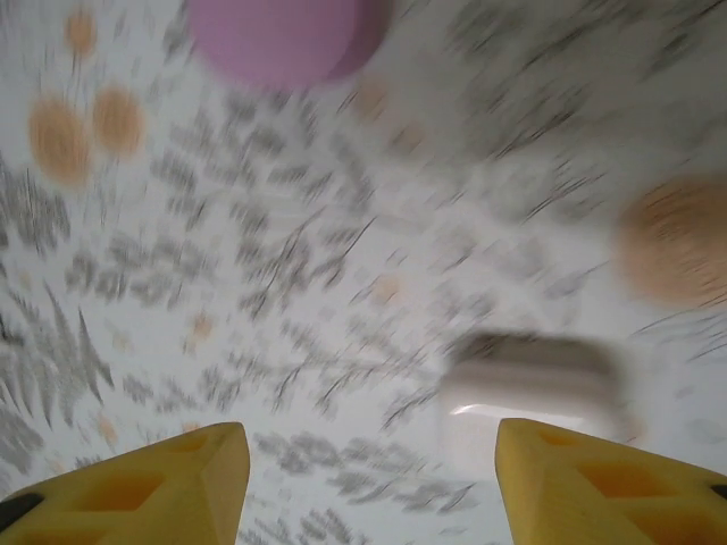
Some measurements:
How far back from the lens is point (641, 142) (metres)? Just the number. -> 0.123
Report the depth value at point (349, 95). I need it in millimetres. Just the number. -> 150
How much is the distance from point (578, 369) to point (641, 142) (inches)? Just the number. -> 2.9
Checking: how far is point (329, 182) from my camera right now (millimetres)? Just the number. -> 163
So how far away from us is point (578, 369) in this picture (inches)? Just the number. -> 5.8
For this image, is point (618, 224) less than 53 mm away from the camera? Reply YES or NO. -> NO
